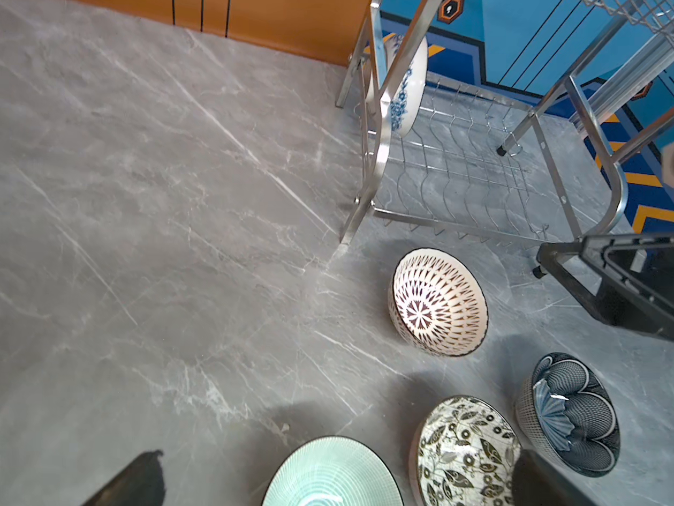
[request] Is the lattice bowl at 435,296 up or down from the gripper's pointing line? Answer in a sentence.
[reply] The gripper should go down.
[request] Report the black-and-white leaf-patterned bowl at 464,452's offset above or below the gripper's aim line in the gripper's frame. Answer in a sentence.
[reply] It's 23 cm down.
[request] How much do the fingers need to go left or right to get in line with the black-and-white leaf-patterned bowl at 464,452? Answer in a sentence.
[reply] It's 12 cm right.
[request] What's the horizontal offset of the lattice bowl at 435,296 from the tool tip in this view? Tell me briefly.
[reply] For the lattice bowl at 435,296: 11 cm right.
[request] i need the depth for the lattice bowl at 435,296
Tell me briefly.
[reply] Somewhere near 42 cm.
